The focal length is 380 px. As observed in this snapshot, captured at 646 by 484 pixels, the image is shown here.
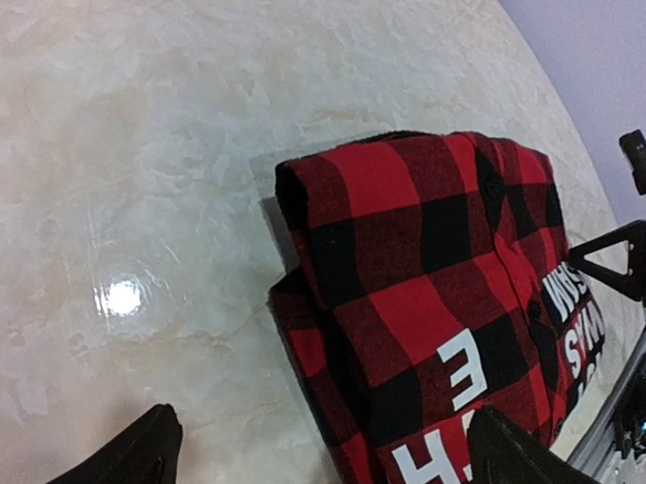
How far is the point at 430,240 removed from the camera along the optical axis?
19.1cm

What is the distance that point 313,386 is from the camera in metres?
0.164

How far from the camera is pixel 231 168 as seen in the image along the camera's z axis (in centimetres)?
19.0

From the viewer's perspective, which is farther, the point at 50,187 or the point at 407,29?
the point at 407,29

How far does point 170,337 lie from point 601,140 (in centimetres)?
71.6

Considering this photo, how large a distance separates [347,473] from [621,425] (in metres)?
0.375

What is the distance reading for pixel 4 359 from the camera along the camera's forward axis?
11.0 cm

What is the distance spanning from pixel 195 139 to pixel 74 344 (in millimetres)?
117

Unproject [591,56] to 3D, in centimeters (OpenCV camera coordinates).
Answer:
(48.8, -33.5, 50.6)

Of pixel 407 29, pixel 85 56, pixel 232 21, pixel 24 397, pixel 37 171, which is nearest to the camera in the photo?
pixel 24 397

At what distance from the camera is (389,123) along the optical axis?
263mm

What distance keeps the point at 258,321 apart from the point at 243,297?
0.013m

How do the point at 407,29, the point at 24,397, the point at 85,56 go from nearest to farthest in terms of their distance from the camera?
the point at 24,397
the point at 85,56
the point at 407,29

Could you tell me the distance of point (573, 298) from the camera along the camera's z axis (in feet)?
0.838

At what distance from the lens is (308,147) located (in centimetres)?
21.9

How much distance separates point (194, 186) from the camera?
177 millimetres

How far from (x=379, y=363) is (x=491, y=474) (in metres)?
0.077

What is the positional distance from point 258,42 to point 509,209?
203 mm

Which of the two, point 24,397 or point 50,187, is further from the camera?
point 50,187

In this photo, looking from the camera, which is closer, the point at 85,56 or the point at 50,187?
the point at 50,187

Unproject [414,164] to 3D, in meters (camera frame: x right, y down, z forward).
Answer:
(0.046, -0.040, 0.185)

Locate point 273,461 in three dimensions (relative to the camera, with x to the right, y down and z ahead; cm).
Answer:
(-2.2, 10.0, 15.1)

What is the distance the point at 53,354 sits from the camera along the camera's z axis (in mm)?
123
